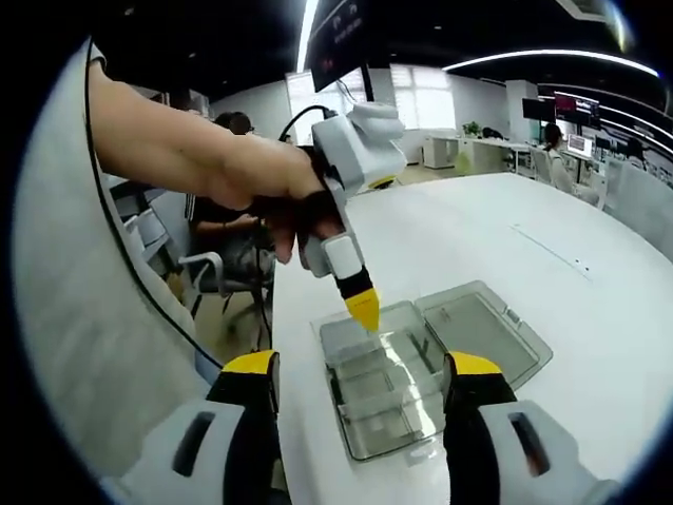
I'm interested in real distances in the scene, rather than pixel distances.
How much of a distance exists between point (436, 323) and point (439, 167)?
485.2 cm

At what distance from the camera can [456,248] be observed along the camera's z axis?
409 mm

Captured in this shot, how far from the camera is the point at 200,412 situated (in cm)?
5.0

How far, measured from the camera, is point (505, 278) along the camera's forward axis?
0.981ft

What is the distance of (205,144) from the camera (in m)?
0.136

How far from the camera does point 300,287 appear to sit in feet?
1.323

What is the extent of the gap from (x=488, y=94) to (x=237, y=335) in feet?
22.214

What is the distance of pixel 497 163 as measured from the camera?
3.067m

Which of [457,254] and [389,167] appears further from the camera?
[457,254]

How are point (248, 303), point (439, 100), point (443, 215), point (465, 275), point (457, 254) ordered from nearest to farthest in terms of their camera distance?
1. point (465, 275)
2. point (457, 254)
3. point (443, 215)
4. point (248, 303)
5. point (439, 100)

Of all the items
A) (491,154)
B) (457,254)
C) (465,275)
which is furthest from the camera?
(491,154)

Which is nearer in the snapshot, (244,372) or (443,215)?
(244,372)

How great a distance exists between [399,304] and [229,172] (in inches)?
9.12

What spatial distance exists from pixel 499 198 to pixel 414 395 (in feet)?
2.363

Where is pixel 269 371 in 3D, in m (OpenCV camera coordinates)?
(-0.031, 0.053, 0.086)

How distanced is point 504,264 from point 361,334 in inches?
11.89

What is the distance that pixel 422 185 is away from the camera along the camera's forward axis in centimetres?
83.4

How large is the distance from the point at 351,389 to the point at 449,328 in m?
0.138

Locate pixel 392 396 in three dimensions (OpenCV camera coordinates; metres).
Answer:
(0.050, 0.135, 0.171)

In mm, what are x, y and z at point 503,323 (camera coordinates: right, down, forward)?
(215, 92, 217)

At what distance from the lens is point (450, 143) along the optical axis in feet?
12.718

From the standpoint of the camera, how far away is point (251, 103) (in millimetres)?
3431

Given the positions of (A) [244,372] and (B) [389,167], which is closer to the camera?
(A) [244,372]
